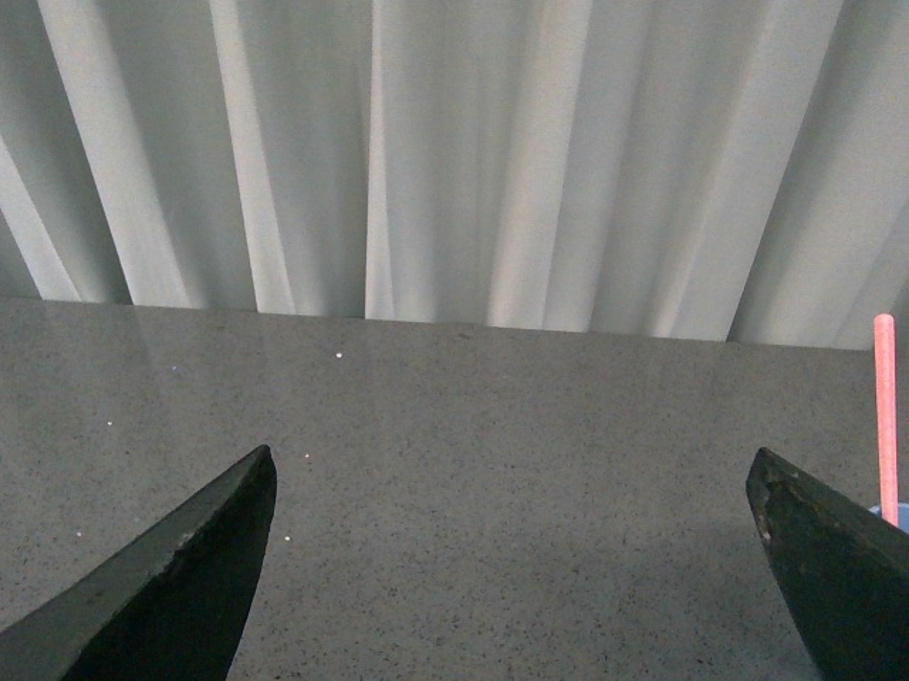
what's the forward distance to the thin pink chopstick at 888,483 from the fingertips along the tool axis Roughly 15.4 cm ahead of the tips.
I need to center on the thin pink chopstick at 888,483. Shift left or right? Hmm, right.
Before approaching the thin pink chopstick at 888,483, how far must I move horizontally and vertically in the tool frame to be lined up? Shift 23.2 cm to the right and 15.1 cm down.
